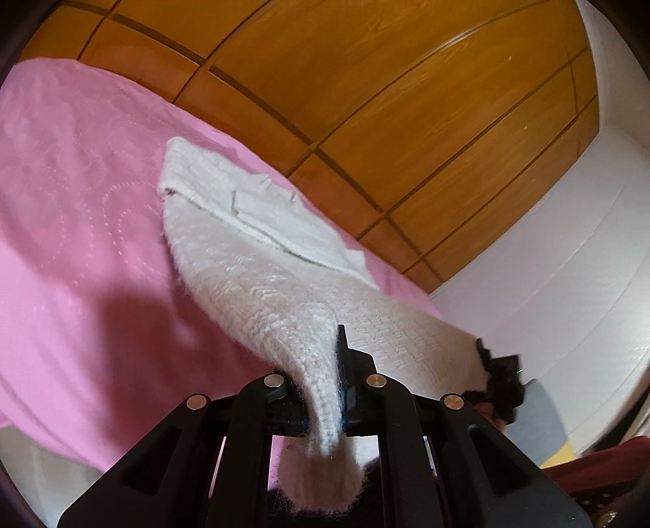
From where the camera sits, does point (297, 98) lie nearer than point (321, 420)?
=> no
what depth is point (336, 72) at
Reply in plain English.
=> Its depth is about 47.7 cm.
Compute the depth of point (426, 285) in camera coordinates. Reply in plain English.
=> About 133.8 cm from the camera.
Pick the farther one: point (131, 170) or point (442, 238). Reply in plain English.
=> That's point (442, 238).
